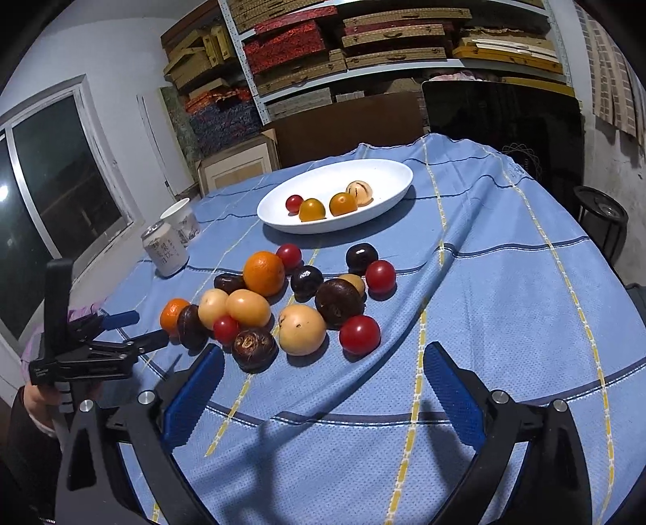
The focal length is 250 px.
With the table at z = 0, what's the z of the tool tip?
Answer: The tips are 59 millimeters up.
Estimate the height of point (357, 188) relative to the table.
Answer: It's 33 millimeters up.
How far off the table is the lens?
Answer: It's 166 millimeters up.
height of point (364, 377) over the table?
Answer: It's 0 millimeters up.
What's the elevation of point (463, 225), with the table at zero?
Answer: It's 17 millimeters up.
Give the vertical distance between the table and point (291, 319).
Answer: Its height is 35 millimeters.
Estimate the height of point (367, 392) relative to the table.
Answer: It's 0 millimeters up.
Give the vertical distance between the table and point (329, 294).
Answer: Its height is 32 millimeters.
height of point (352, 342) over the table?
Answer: It's 19 millimeters up.
